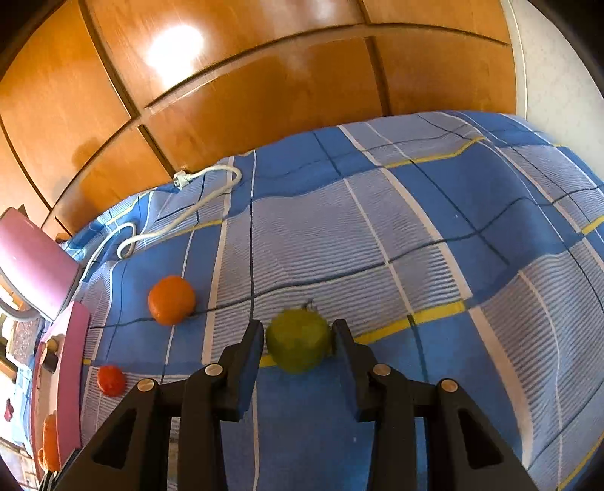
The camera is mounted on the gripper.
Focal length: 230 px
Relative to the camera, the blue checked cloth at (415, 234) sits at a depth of 148 millimeters.
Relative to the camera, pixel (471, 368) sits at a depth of 82 millimeters.
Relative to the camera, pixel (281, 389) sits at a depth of 113 millimeters.
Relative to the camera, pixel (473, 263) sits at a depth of 117 millimeters.
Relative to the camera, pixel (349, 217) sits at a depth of 179 millimeters.
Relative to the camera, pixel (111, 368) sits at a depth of 133 millimeters.
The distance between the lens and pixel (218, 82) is 254 millimeters.
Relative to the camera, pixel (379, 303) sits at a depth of 127 millimeters.
